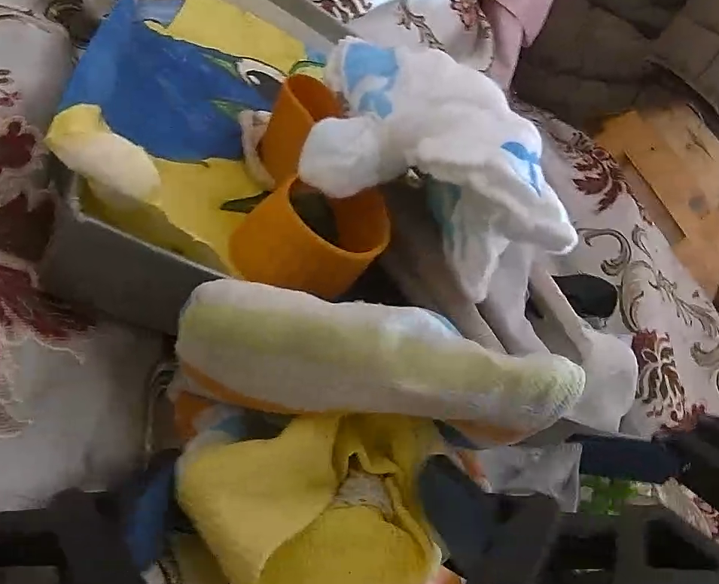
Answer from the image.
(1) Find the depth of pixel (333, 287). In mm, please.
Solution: Approximately 186 mm
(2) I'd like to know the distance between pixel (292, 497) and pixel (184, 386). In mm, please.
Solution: Approximately 46 mm
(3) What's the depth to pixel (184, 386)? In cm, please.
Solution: Approximately 14.6 cm
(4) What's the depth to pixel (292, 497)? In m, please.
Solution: Approximately 0.121 m
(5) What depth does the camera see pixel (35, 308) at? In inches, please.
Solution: Approximately 5.2 in
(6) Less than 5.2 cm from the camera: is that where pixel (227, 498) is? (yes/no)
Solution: No
